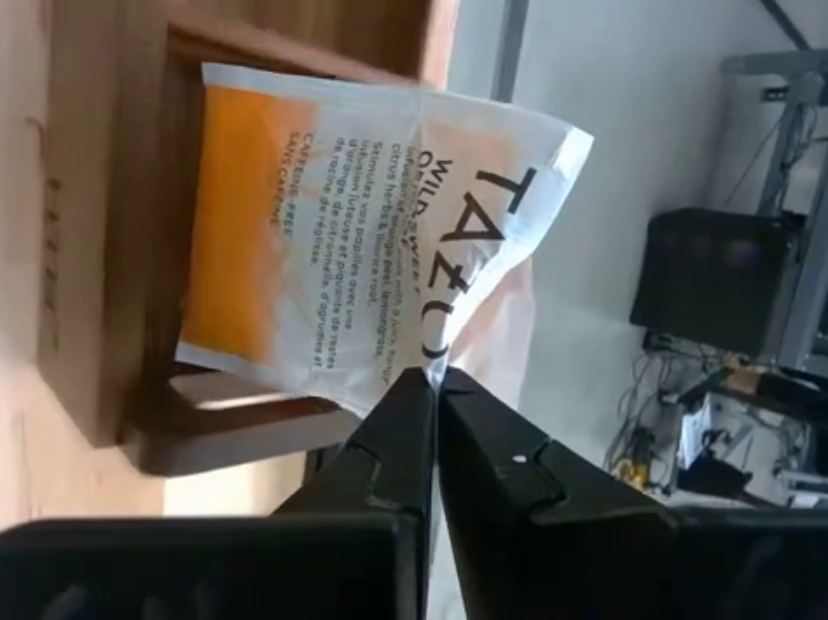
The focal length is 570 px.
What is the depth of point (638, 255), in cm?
222.8
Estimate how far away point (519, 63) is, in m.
1.500
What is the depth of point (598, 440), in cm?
239.3
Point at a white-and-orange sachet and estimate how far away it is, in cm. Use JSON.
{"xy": [339, 254], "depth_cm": 10.9}
